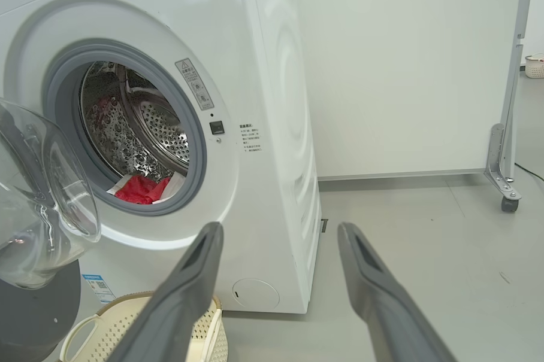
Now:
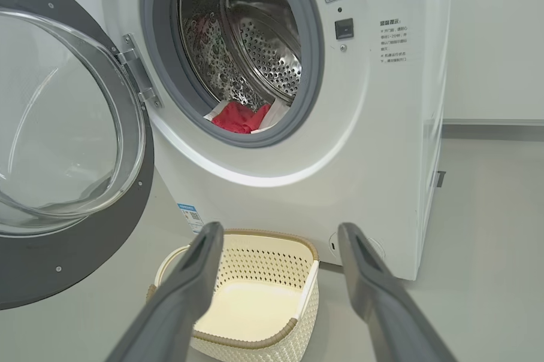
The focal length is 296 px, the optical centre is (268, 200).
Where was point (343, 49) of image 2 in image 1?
[218, 141]
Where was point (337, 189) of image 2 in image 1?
[230, 246]
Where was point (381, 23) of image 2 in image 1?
[240, 126]
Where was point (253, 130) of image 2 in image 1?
[155, 201]
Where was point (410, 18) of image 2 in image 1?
[259, 124]
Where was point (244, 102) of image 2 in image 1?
[148, 171]
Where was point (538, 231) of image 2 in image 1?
[394, 259]
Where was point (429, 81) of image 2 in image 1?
[281, 162]
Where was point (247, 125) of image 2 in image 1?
[149, 196]
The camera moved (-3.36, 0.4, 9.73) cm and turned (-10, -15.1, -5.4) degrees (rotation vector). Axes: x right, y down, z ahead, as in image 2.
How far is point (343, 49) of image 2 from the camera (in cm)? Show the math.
Match in image 1: (218, 141)
Lens distortion: small
Corrected for the turn = (218, 141) rotated by (10, 15.1, 5.4) degrees = (305, 84)
Parallax in x = 305 - 343 = -38 px
Pixels from centre = 305 - 268 = 37 px
Depth = (focal length * move right - pixels from centre * move ahead) / parallax = (296 * (-3.36) - 37 * 9.73) / (-38) = (-994.56 - 360.01) / (-38) = -1354.57 / (-38) = 35.6 cm
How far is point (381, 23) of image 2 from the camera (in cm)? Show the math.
Match in image 1: (240, 126)
Lens distortion: small
Corrected for the turn = (240, 126) rotated by (10, 15.1, 5.4) degrees = (330, 68)
Parallax in x = 330 - 381 = -51 px
Pixels from centre = 330 - 268 = 62 px
Depth = (focal length * move right - pixels from centre * move ahead) / parallax = (296 * (-3.36) - 62 * 9.73) / (-51) = (-994.56 - 603.26) / (-51) = -1597.82 / (-51) = 31.3 cm
